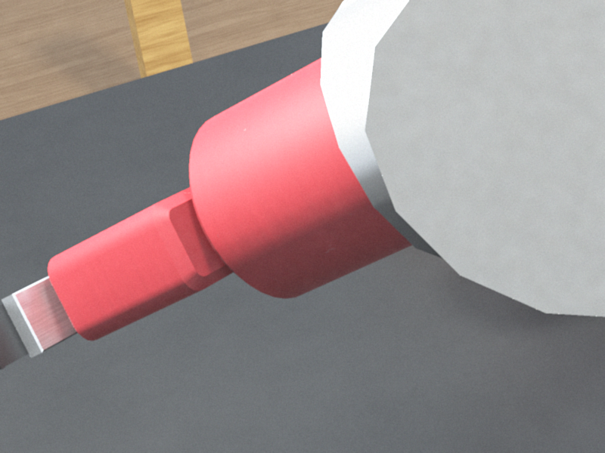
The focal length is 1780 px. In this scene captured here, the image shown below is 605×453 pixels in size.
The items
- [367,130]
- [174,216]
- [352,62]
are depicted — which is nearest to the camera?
[367,130]

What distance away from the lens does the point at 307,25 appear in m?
2.606

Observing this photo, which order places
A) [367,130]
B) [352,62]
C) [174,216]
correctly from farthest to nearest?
1. [174,216]
2. [352,62]
3. [367,130]

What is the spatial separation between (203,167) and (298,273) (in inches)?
1.68

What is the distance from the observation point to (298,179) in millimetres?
509

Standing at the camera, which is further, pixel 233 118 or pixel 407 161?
pixel 233 118

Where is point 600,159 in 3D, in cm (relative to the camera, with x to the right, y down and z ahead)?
(7.3, -1.6, 43.6)

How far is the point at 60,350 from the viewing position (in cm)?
85.9

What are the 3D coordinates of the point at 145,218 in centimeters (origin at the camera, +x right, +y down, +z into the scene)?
(-4.6, -0.2, 52.6)

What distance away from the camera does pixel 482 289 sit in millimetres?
850

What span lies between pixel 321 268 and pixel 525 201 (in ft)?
0.314

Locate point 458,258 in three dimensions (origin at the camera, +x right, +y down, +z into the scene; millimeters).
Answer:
(41, 8, 465)

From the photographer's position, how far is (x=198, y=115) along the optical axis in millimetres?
1046

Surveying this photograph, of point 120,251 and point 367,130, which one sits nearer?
point 367,130

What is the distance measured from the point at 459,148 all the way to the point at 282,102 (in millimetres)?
86

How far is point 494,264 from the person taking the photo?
462 mm

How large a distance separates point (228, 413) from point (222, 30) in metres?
1.876

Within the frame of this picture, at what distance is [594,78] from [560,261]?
5.4 cm

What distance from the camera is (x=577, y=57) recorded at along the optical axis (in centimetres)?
42.3

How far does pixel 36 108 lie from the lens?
2.505m

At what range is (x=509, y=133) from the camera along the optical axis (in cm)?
43.9

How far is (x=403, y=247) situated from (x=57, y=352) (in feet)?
1.209
